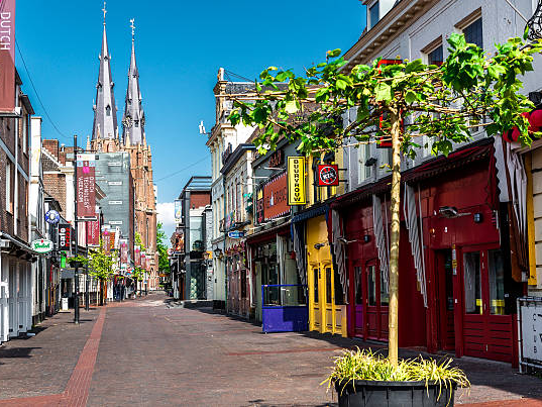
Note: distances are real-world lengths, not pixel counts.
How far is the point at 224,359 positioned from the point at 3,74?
8.24m

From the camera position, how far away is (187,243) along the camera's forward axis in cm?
7717

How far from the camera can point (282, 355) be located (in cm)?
1774

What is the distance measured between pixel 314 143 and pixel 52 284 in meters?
43.2

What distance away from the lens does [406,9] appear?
18801 mm

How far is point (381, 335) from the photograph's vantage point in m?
20.4

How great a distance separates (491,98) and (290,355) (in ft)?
35.9

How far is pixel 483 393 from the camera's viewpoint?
35.2 ft

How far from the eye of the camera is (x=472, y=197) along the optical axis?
1537cm

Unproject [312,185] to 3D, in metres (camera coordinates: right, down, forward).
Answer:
(1.52, -0.67, 27.33)

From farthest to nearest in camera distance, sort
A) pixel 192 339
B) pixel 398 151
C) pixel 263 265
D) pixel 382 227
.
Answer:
1. pixel 263 265
2. pixel 192 339
3. pixel 382 227
4. pixel 398 151

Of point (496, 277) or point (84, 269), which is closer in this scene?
point (496, 277)

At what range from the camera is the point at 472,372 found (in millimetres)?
13311

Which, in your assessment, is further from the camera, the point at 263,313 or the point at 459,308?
the point at 263,313

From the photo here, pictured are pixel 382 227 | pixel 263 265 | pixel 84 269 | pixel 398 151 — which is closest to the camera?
pixel 398 151

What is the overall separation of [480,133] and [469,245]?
2.34 m

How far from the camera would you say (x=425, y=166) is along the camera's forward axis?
1702 centimetres

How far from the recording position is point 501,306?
571 inches

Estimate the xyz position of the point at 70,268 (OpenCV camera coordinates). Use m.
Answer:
(-14.72, 4.73, 54.48)

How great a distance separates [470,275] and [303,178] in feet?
38.7

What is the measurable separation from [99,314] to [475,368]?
3873 centimetres

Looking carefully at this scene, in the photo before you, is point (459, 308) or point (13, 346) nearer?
point (459, 308)

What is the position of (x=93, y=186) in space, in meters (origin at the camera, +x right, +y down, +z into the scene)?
(-14.49, -1.40, 60.67)
